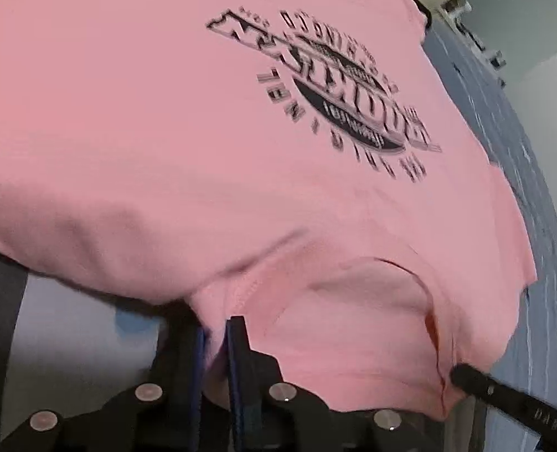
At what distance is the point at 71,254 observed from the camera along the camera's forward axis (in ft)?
0.353

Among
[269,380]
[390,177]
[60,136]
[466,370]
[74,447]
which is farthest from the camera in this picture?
[390,177]

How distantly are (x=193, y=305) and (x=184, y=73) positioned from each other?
0.124 meters

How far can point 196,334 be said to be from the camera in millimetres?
110

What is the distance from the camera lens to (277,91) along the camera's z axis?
0.203m

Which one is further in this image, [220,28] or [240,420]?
[220,28]

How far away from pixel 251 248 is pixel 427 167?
0.221 metres

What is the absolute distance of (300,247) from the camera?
15.2 cm

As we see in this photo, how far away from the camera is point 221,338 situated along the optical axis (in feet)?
0.376

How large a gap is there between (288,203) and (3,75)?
0.153m

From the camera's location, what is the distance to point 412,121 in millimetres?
312

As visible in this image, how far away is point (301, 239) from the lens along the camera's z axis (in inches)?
6.05

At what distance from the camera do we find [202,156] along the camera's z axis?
0.146 m

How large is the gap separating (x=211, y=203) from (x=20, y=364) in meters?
0.098

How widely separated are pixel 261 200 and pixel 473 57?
1.396m

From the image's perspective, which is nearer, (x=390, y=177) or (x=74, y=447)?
(x=74, y=447)

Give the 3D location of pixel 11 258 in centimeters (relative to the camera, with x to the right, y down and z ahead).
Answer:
(-9.9, 1.2, 9.8)

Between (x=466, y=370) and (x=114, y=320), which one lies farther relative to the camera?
(x=466, y=370)

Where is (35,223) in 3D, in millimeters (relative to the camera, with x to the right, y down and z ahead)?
(-86, -2, 99)

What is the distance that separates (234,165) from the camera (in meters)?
0.153

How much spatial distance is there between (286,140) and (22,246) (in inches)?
5.58

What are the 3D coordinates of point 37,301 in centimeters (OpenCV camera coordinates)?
(-8.7, 2.8, 10.0)

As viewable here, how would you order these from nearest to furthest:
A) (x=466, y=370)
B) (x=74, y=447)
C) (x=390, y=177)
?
(x=74, y=447) < (x=466, y=370) < (x=390, y=177)
